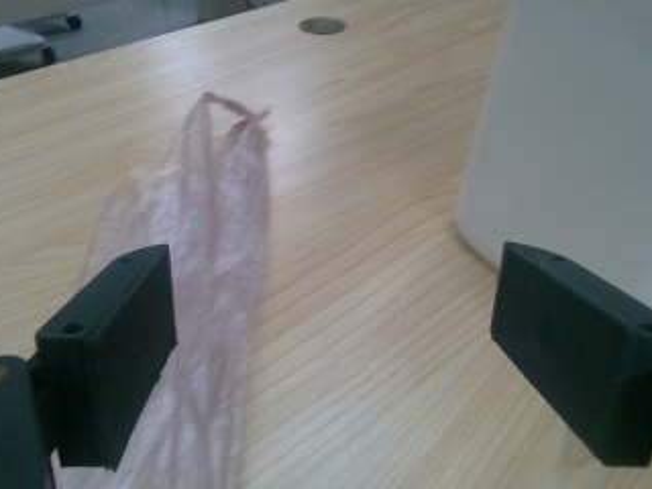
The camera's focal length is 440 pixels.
* **the bag at 212,223 camera distance:** 252 mm.
* **which farther the surface at 90,276 or the surface at 49,43:** The surface at 49,43.
* **the surface at 247,324 vs the surface at 449,170 nearer:** The surface at 247,324.
* **the surface at 53,371 range from camera:** 60 mm.
